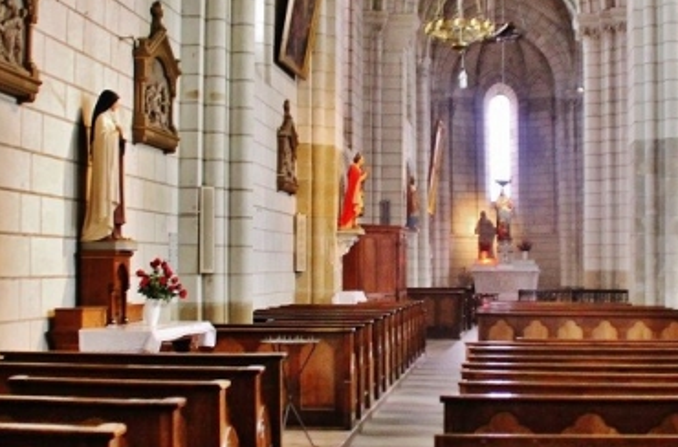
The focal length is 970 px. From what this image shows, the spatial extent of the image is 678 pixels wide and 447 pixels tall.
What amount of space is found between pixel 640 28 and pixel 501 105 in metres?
21.3

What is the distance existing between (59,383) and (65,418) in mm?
861

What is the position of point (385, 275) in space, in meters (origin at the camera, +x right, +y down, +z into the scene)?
(0.97, 1.08, 19.95)

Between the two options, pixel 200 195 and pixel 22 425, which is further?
pixel 200 195

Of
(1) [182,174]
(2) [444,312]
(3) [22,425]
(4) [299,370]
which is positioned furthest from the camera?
(2) [444,312]

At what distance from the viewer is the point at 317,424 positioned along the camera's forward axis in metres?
8.79

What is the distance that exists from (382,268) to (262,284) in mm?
6711

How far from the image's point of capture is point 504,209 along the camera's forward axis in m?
33.8

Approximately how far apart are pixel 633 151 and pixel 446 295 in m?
5.86

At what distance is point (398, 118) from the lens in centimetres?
2381

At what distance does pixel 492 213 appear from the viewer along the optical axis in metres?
37.0

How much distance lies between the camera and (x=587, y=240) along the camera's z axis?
23.0 metres

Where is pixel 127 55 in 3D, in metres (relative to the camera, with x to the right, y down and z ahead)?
(-1.99, -1.58, 9.43)

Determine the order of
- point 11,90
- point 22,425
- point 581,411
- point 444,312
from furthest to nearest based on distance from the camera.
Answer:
1. point 444,312
2. point 11,90
3. point 581,411
4. point 22,425

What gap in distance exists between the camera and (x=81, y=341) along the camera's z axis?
7752 mm

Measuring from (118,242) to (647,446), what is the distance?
5.37 metres

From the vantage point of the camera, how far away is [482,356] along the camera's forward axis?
7312 millimetres

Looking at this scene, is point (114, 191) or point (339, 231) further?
point (339, 231)

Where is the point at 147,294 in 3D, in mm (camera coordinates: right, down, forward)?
(-1595, 595, 8273)

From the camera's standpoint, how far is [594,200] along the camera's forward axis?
22.7 meters

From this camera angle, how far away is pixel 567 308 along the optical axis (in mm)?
12958

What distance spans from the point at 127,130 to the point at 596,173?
51.6ft
